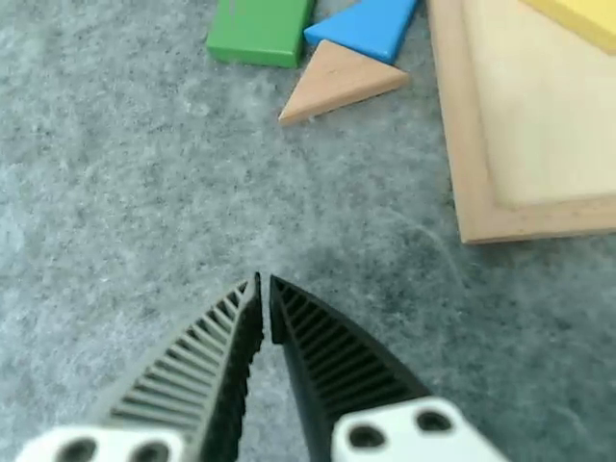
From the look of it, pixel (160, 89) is 104 mm from the camera.
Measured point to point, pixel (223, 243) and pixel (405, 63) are 58 mm apart.
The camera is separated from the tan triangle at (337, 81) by 97 mm.
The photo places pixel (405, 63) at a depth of 99 mm.
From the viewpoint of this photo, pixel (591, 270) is 86 mm away.
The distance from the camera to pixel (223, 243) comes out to 97 mm.
